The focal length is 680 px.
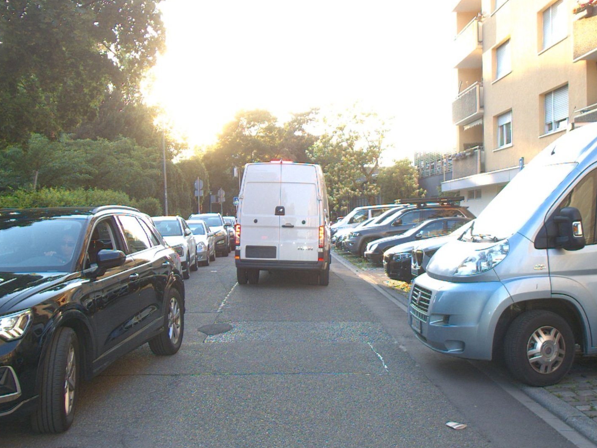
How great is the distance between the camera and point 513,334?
6.32 m

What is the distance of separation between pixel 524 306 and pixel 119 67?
537 inches

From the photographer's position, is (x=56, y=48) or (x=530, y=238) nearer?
(x=530, y=238)

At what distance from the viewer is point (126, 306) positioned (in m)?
5.96

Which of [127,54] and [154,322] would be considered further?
[127,54]

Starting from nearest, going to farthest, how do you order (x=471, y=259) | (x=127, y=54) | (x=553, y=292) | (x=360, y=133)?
(x=553, y=292) → (x=471, y=259) → (x=127, y=54) → (x=360, y=133)

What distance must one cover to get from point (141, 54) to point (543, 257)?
1492 cm

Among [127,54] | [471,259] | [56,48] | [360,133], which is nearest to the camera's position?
[471,259]

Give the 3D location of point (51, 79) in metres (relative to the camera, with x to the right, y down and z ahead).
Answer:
(-6.62, -3.70, 18.09)

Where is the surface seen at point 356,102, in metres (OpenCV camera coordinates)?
(5.83, -11.63, 68.00)

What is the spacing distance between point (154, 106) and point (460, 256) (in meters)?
67.6

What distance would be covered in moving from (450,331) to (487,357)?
39 centimetres

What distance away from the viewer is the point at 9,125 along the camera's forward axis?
16947 mm

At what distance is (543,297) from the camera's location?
6183 millimetres

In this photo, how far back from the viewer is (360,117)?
226ft

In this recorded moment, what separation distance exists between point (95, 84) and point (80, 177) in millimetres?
16191

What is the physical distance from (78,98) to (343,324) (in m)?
13.3

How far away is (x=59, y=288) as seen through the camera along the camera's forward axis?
15.9ft

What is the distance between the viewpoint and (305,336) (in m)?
8.74

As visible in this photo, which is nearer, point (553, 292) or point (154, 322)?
point (553, 292)

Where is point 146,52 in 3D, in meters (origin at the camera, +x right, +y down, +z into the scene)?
(-4.16, -4.46, 18.49)

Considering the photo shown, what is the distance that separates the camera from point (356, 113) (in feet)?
221

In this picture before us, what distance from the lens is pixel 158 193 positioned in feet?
157
